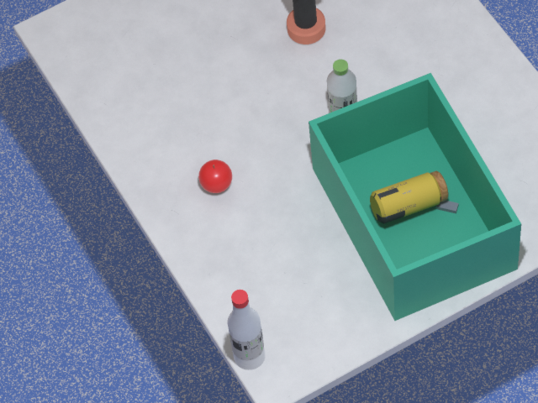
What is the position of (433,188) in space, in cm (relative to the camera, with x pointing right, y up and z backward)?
(31.7, 2.5, -372.2)

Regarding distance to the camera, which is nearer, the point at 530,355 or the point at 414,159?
the point at 414,159

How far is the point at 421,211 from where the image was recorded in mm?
3777

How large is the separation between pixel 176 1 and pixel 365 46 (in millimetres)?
420

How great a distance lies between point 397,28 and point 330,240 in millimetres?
528

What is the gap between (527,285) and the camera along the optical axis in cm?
440.3

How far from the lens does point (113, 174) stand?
387.5 cm

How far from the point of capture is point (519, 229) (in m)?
3.57

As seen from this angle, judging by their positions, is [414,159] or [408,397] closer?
[414,159]

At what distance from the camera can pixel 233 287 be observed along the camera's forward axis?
12.204 ft

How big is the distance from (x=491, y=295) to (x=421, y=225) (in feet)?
0.65

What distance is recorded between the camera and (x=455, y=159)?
3.78 m

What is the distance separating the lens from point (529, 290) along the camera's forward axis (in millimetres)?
4397

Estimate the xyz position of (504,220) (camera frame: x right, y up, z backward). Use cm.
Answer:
(44.0, -3.5, -360.6)

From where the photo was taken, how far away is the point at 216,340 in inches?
144.17

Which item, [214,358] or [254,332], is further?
[214,358]

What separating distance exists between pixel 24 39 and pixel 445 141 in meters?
0.93
